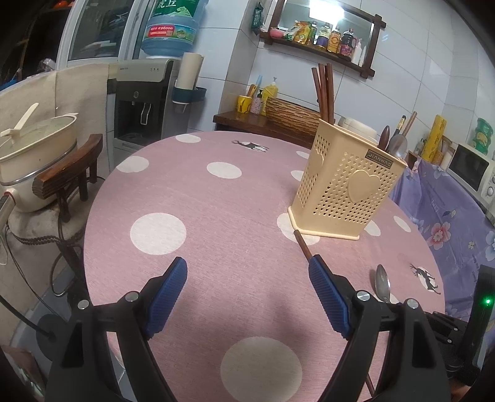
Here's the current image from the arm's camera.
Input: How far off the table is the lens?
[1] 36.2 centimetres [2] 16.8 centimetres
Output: 2
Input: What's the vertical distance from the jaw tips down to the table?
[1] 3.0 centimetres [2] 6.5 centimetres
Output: 2
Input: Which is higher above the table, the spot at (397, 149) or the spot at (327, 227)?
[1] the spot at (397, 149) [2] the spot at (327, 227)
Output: 1
